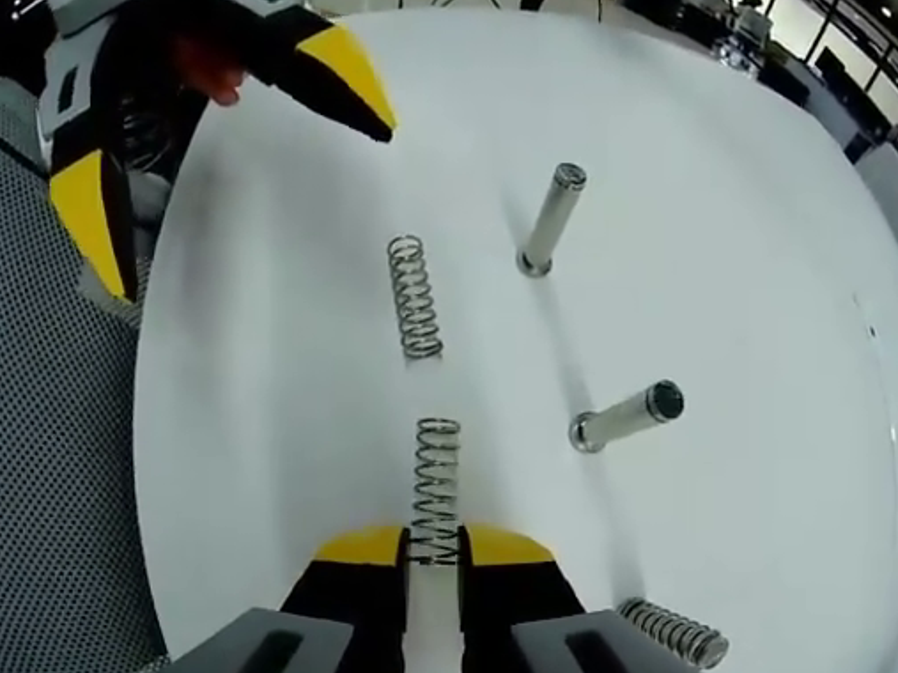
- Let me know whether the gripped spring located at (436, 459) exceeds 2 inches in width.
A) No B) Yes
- A
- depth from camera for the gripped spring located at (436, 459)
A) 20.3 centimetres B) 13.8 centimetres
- B
